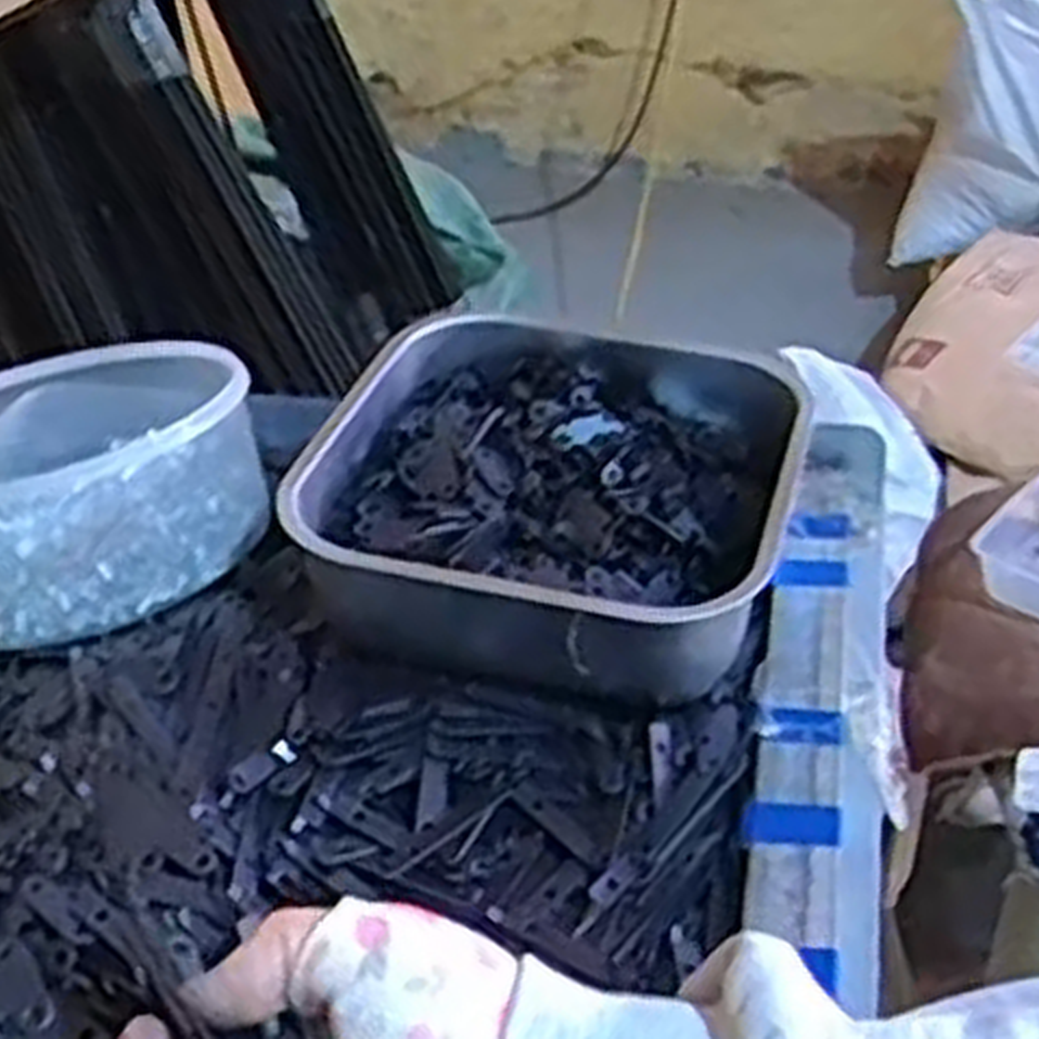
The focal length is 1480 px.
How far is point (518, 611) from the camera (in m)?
0.553
